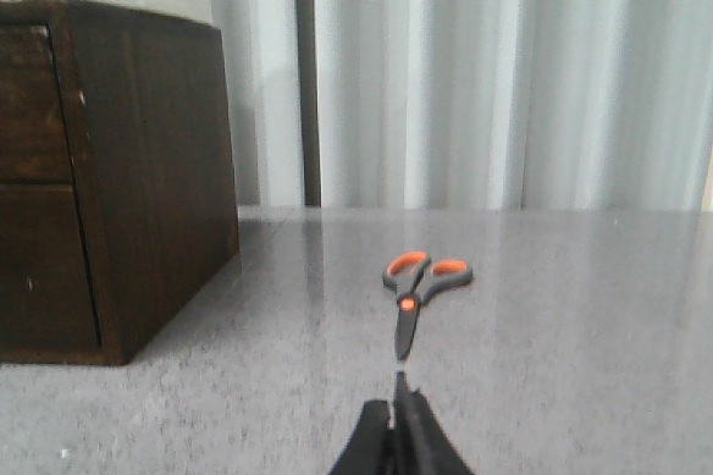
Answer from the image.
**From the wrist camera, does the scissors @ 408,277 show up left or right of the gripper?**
right

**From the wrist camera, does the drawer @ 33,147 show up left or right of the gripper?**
left

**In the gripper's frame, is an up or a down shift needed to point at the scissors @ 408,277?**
down

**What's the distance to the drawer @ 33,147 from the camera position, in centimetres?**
33.3 cm

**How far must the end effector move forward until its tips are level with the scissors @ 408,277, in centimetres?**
38.6 cm

